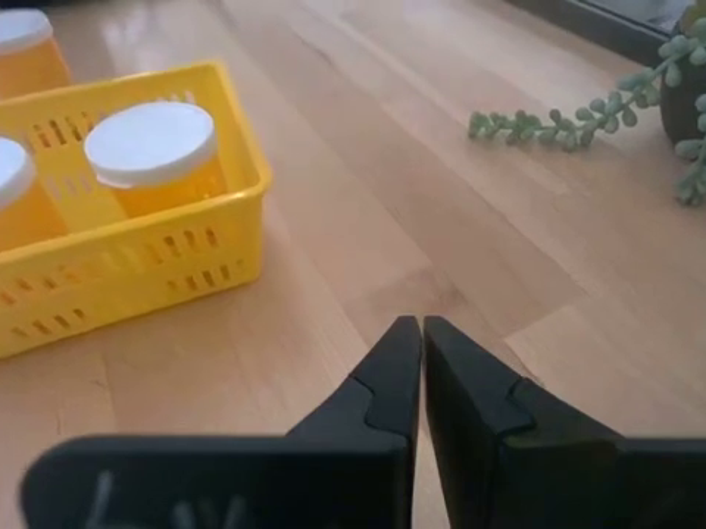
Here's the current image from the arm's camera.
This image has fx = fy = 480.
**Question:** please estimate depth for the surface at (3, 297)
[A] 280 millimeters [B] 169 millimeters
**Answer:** B

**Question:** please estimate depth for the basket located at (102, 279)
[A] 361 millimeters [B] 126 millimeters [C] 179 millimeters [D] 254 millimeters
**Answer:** C

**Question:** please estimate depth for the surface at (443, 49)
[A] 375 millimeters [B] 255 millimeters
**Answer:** A

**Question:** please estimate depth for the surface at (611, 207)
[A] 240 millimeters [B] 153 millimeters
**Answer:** A

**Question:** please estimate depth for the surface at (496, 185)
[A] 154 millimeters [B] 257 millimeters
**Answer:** B

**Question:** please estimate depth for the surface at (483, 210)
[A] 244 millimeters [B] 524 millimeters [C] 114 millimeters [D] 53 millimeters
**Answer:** A

